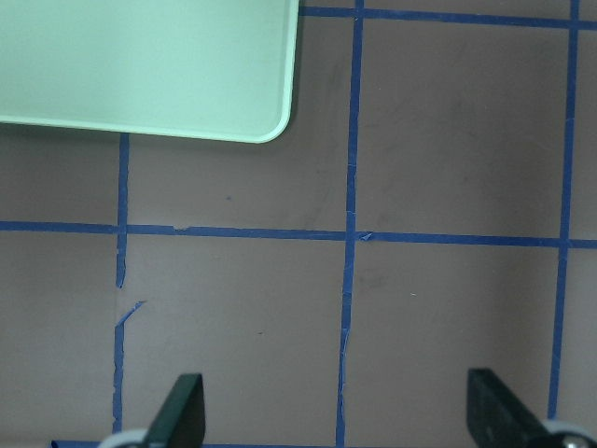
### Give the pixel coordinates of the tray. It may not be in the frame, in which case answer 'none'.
(141, 65)

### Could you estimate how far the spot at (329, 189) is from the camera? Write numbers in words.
Forty-seven centimetres.

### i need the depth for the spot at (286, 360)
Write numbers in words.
Forty-seven centimetres.

